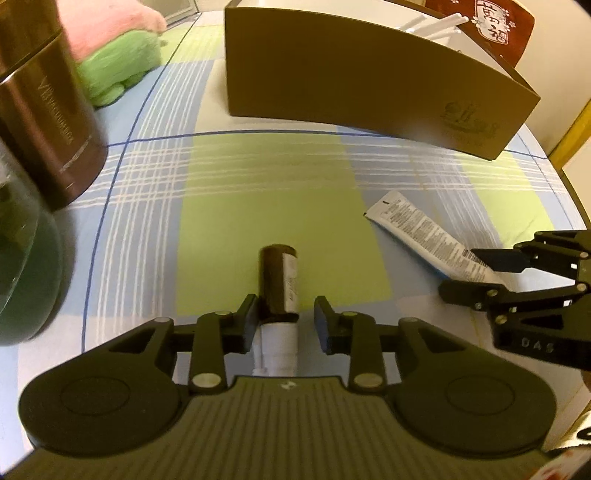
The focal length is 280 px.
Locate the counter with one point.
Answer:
[259, 177]

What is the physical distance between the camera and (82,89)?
163 mm

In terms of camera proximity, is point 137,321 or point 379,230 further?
point 379,230

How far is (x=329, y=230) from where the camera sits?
0.678 ft

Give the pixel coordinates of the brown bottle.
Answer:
(278, 283)

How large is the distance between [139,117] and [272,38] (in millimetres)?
173

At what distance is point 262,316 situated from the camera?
0.468 ft

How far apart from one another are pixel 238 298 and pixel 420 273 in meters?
0.137

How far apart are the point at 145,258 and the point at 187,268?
35 mm

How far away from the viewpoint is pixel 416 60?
0.187 m

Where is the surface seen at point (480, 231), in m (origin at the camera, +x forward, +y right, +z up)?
(0.222, 0.189, 0.003)

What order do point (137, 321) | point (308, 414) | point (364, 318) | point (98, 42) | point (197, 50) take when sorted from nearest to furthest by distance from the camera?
point (308, 414)
point (364, 318)
point (137, 321)
point (98, 42)
point (197, 50)

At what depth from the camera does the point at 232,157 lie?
235 millimetres

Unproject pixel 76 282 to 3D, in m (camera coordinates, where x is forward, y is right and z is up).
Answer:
(0.163, -0.162, -0.037)

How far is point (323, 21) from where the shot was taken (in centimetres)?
16.7

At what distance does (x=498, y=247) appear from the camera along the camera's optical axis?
0.215 m

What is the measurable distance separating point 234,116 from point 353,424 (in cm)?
27.9

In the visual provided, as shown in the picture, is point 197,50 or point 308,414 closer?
point 308,414

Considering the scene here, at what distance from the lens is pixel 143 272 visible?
175mm
